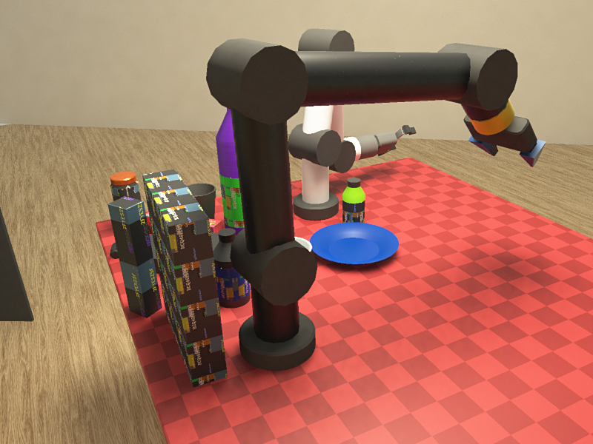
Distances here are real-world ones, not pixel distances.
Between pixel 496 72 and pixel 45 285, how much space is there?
6.896 ft

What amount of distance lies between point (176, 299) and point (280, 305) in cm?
14.8

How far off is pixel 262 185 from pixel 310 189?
0.570 meters

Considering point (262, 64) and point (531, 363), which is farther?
point (531, 363)

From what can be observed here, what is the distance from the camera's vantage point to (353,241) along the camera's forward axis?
114.6 centimetres

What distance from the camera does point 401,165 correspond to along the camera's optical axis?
62.35 inches

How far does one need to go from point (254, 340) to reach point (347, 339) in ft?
0.507

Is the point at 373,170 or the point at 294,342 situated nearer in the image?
the point at 294,342

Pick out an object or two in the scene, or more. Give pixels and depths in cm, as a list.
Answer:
- bottle [227,275]: 91.2 cm
- box [136,255]: 87.0 cm

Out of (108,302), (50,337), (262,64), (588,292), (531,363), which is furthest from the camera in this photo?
(108,302)

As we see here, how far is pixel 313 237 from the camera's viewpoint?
3.717ft

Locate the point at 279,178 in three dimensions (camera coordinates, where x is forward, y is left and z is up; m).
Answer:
(0.686, 0.023, 0.056)

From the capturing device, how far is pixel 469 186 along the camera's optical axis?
1.414m

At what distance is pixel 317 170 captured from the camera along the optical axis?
48.15 inches

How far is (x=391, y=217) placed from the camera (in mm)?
1260

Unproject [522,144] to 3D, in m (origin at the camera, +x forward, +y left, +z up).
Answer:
(0.891, -0.382, 0.131)

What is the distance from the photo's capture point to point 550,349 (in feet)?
2.668

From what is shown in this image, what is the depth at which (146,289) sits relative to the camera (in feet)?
2.974
